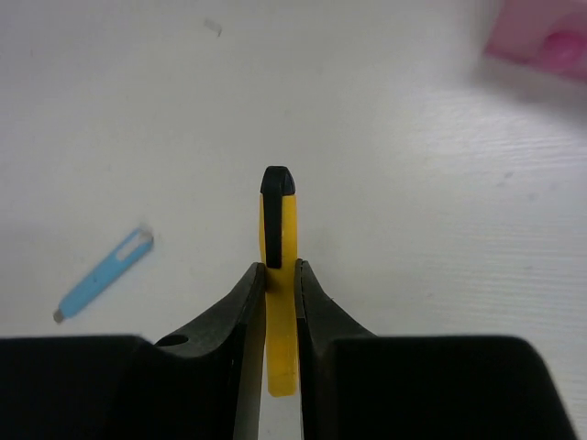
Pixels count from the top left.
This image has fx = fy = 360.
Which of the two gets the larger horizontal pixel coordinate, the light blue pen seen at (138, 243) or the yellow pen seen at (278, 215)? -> the yellow pen
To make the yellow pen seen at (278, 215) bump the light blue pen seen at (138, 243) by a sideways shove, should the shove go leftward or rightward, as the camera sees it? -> leftward
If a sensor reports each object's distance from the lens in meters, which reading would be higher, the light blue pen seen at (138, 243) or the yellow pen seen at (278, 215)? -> the light blue pen
